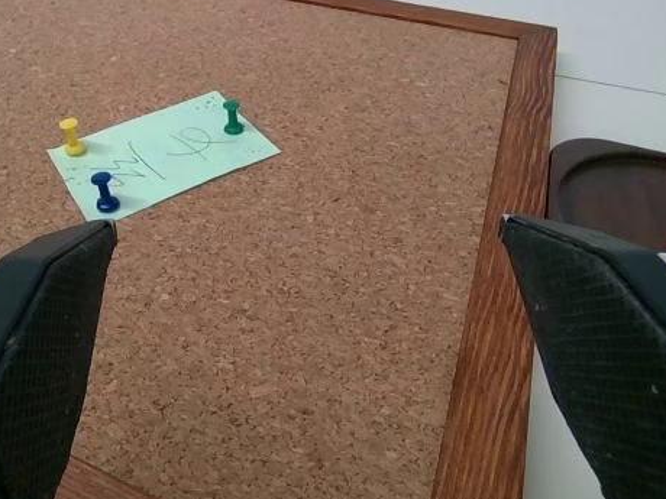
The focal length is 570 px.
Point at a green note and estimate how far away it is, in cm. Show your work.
Position in the image: (165, 155)
Edge pixels: (68, 190), (250, 124)
Apparent size = √((250 - 68)² + (190 - 124)²) = 194 px
Physical size ≈ 7.4 cm
Distance from the camera = focal length × physical size / apparent size = 570 × 7.4 / 194 = 21.7 cm
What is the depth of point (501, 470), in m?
0.127
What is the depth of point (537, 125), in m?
0.224
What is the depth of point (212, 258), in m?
0.174
